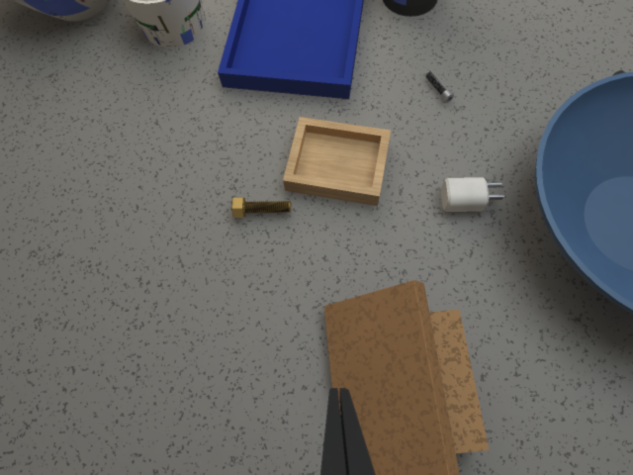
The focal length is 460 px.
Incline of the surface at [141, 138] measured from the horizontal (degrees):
0
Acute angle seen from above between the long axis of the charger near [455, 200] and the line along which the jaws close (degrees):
0
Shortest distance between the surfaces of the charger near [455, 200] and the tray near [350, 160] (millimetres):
57
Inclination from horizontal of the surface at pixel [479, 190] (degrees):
2
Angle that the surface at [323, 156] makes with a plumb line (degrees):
90
